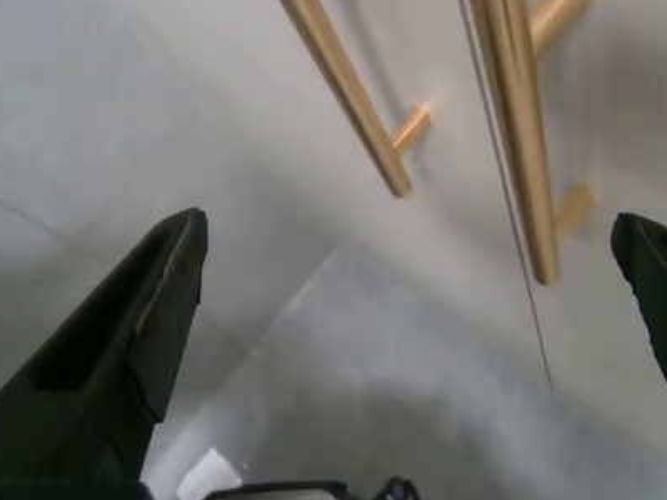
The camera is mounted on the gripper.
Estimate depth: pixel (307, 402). 84.2 centimeters
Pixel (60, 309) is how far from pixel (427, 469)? 50.2 centimeters
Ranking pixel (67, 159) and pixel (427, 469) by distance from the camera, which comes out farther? pixel (427, 469)
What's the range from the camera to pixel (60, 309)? 64.2 centimeters
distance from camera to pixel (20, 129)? 49.4 centimeters
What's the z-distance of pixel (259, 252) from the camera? 78.9 centimeters
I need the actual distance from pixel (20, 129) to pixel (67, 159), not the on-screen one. 5.0 centimeters
